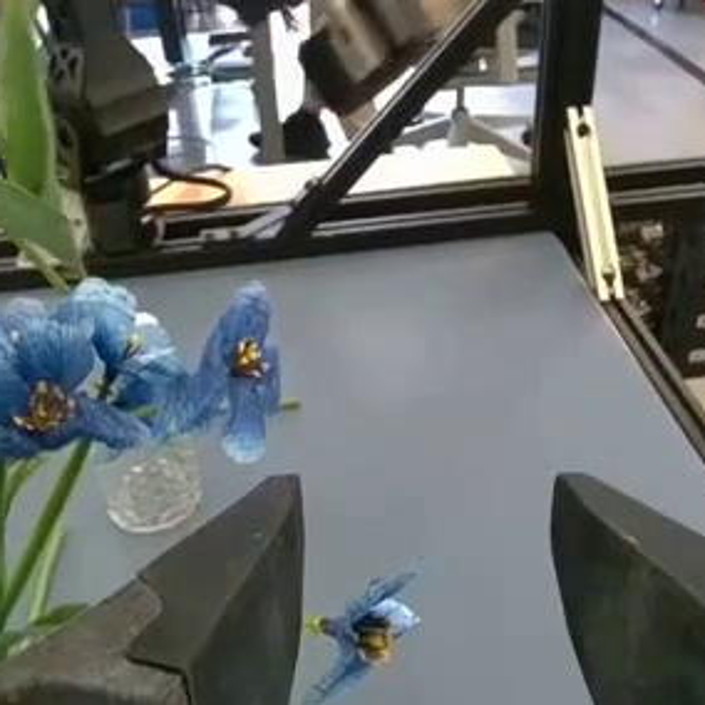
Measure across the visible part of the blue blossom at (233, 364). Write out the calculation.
Real span: about 3.0 cm
Endpoints: (214, 418), (262, 288)
Span in pixels = sqrt((262 - 214)^2 + (418 - 288)^2) = 139 px
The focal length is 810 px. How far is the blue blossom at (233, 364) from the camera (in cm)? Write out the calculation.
Depth = focal length * real span / span in pixels = 810 * 3.0 / 139 = 17.5 cm
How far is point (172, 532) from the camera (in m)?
0.44
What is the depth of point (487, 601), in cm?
39.9
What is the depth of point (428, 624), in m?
0.39
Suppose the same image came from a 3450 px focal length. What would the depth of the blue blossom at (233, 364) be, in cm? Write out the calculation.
Depth = focal length * real span / span in pixels = 3450 * 3.0 / 139 = 74.5 cm
